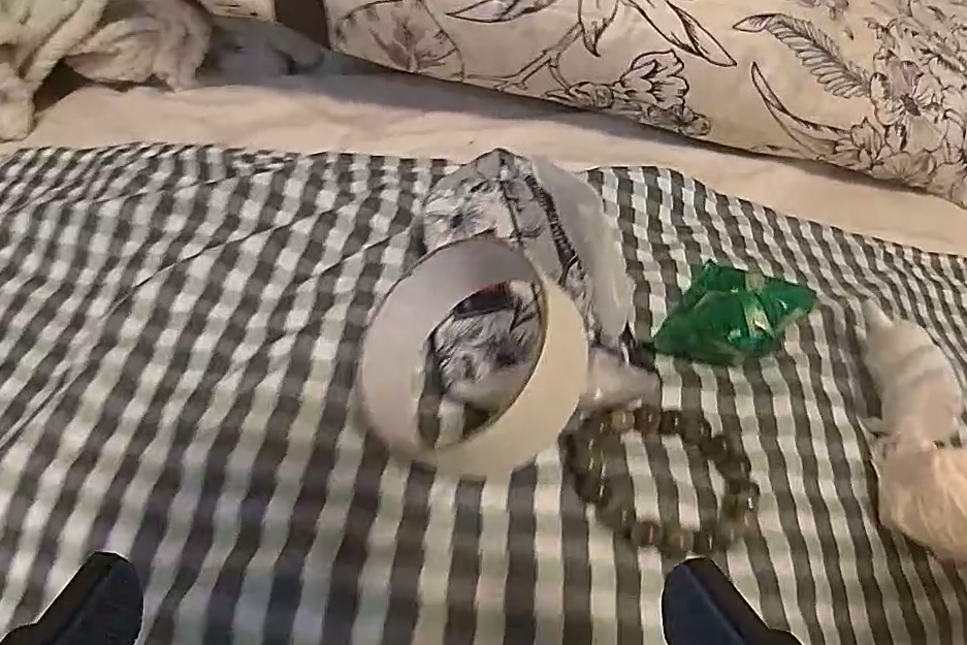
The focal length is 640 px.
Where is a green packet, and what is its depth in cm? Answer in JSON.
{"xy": [732, 318], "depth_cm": 25.4}
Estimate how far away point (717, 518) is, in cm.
21.6
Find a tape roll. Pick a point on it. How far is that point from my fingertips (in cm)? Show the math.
Where the fingertips would meet: at (400, 546), depth ~ 13.1 cm
Tape roll: at (456, 271), depth ~ 25.2 cm
Forward = object depth - fingertip depth = 25.2 - 13.1 = 12.1 cm
Right of the fingertips ~ 2.2 cm
Down from the fingertips ~ -7.8 cm
Total distance = sqrt(forward**2 + right**2 + down**2) = sqrt(12.1**2 + 2.2**2 + (-7.8)**2) = 14.6 cm
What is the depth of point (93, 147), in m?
0.41
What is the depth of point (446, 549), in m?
0.21
